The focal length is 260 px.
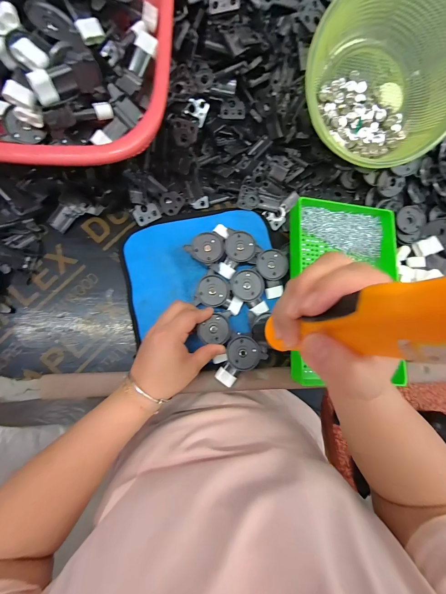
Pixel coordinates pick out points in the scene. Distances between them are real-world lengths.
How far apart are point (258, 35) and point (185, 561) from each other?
21.14 inches

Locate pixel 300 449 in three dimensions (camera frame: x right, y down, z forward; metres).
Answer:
(0.084, 0.165, 0.276)

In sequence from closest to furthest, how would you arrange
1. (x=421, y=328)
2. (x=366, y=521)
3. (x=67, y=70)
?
(x=421, y=328), (x=366, y=521), (x=67, y=70)

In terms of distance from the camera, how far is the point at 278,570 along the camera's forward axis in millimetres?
173

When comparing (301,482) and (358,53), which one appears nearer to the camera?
(301,482)

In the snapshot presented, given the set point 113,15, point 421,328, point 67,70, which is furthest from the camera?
point 113,15

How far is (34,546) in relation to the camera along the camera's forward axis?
0.24 metres

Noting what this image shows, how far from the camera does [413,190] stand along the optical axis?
38.6cm

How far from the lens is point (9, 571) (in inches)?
8.91

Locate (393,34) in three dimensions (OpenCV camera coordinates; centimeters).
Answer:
(21.7, -33.4, 32.4)

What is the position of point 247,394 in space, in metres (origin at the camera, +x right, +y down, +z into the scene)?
(0.037, 0.147, 0.384)

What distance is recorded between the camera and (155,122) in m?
0.24

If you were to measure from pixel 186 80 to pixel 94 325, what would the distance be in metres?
0.34

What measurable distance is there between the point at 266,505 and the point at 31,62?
0.45 metres

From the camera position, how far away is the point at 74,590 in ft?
0.58

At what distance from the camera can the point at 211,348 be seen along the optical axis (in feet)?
1.05

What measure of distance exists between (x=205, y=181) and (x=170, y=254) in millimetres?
117

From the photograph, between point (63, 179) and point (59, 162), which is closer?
point (59, 162)

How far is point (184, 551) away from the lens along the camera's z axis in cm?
18.2

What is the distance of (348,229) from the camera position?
1.215ft

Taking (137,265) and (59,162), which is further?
(137,265)

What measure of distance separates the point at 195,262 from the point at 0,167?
0.28m

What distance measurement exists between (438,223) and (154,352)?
18.00 inches
